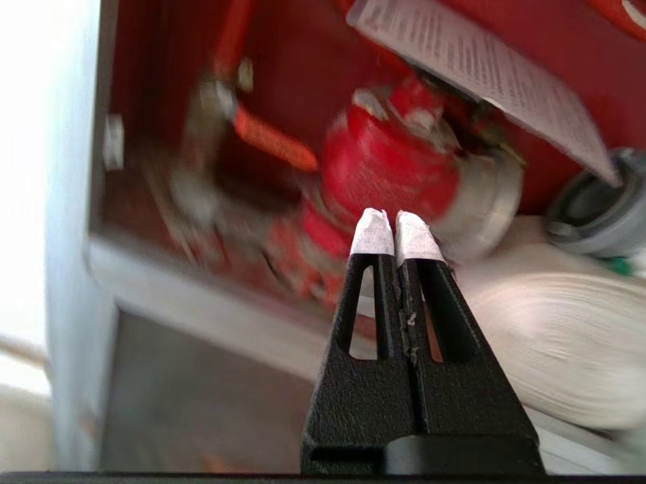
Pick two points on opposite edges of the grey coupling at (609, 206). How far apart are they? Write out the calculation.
True size ≈ 8.8 cm
Edge pixels: (584, 172), (639, 248)
Apparent size = √((639 - 584)² + (248 - 172)²) = 94 px
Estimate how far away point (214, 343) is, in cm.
46.0
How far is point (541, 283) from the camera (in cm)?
39.3
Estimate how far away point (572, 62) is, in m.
0.370
